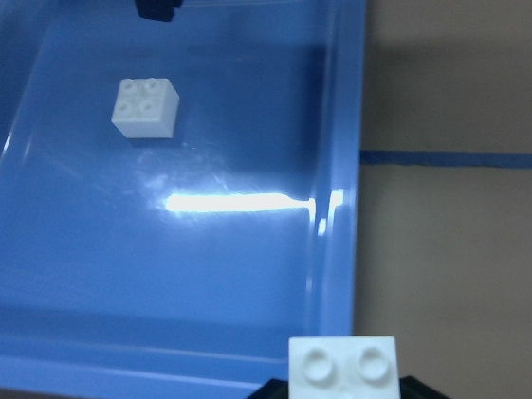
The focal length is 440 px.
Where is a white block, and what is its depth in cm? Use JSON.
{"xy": [344, 389], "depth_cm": 11.7}
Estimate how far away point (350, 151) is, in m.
0.24
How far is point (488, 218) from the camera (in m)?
0.25
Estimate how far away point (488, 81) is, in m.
0.28
